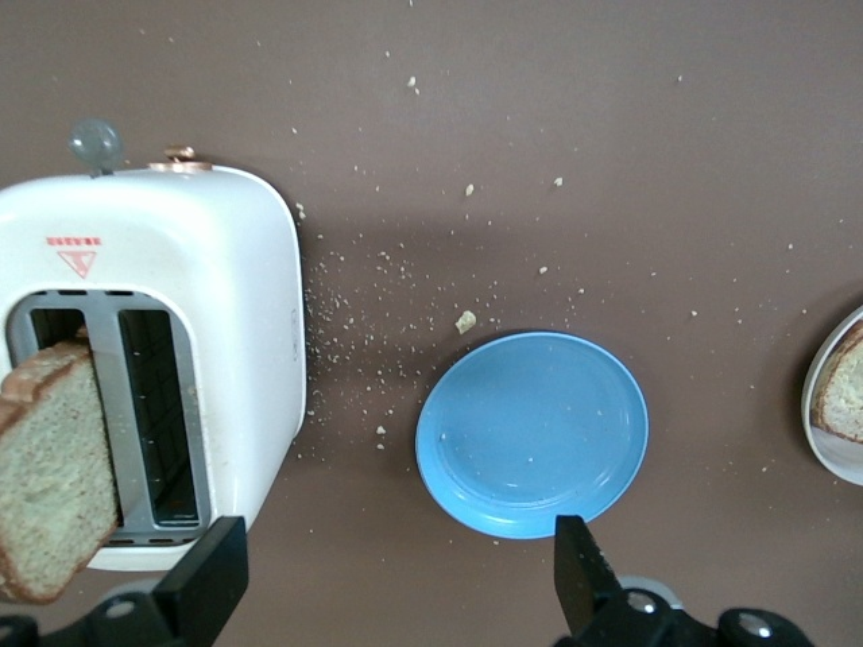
Would moving the toaster at (201,271) left or right bring it to the horizontal centre of the image?
=> Right.
Which direction, right or left, gets the toaster at (201,271) over to the blue plate at (533,433)?
=> Right.
Should the toaster at (201,271) go down or up in the frame in order to reach the blue plate at (533,433)?
=> Down.
In camera depth, does carrying the blue plate at (533,433) to the toaster at (201,271) take it farther from the lens or closer to the lens?
=> Closer.
